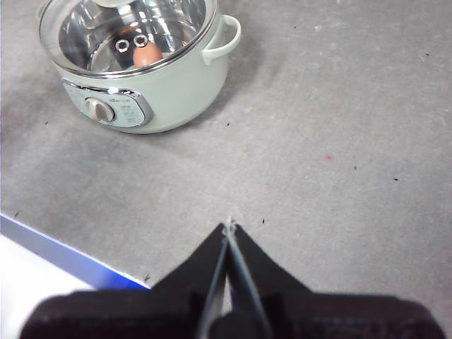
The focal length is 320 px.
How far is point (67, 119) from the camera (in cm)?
52.0
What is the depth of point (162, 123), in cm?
45.4
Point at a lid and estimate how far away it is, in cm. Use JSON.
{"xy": [120, 38], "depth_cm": 50.2}
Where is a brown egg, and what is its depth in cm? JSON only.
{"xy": [148, 54], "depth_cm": 47.8}
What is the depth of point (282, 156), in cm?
45.4
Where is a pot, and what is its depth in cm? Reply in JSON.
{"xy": [167, 77], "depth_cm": 38.8}
